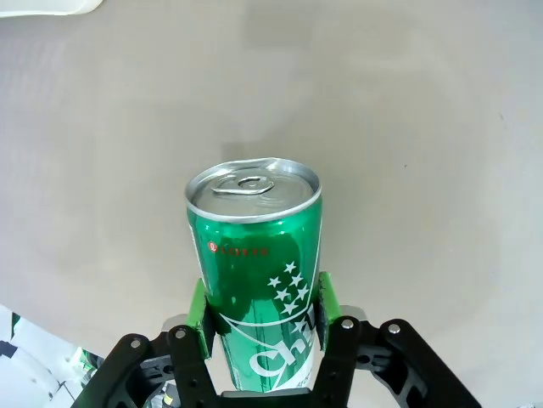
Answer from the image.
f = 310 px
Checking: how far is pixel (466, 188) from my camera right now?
I'd say 5.2 inches.
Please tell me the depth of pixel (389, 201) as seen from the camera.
I'd say 5.7 inches.
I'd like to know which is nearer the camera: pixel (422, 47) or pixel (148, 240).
Pixel (422, 47) is closer.
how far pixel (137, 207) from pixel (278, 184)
It's about 4.6 inches.
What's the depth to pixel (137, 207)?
It's 7.5 inches away.
